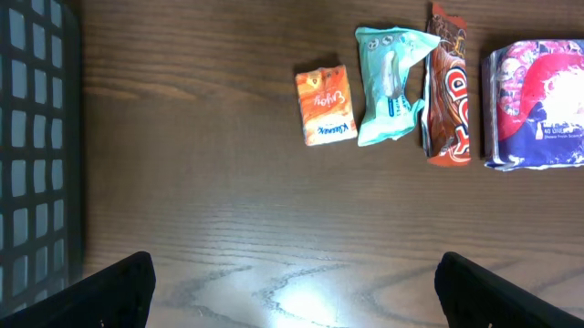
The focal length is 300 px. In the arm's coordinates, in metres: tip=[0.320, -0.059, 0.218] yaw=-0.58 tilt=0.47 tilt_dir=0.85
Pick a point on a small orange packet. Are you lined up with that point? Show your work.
Small orange packet: at (321, 83)
Going straight down, the gripper lands at: (278, 197)
Offset right in the picture ≈ 0.041 m
Offset up in the picture ≈ 0.116 m
Picture right, in the arm's axes = (cos(yaw), sin(yaw)) = (cos(-0.58), sin(-0.58)) = (0.836, -0.548)
Picture up, in the arm's axes = (-sin(yaw), cos(yaw)) = (0.548, 0.836)
Move = offset right · picture right + offset up · picture up = 0.041 · (0.836, -0.548) + 0.116 · (0.548, 0.836) = (0.098, 0.075) m
New position = tip + move = (0.320, -0.059) + (0.098, 0.075) = (0.418, 0.016) m
Length of the move = √(0.098² + 0.075²) = 0.123 m
Lined up (within 0.02 m)? 0.123 ≥ 0.02, so no
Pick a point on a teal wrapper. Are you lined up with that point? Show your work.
Teal wrapper: at (396, 46)
Going straight down, the gripper lands at: (278, 197)
Offset right in the picture ≈ 0.111 m
Offset up in the picture ≈ 0.149 m
Picture right, in the arm's axes = (cos(yaw), sin(yaw)) = (cos(-0.58), sin(-0.58)) = (0.836, -0.548)
Picture up, in the arm's axes = (-sin(yaw), cos(yaw)) = (0.548, 0.836)
Move = offset right · picture right + offset up · picture up = 0.111 · (0.836, -0.548) + 0.149 · (0.548, 0.836) = (0.174, 0.064) m
New position = tip + move = (0.320, -0.059) + (0.174, 0.064) = (0.494, 0.005) m
Length of the move = √(0.174² + 0.064²) = 0.185 m
Lined up (within 0.02 m)? 0.185 ≥ 0.02, so no
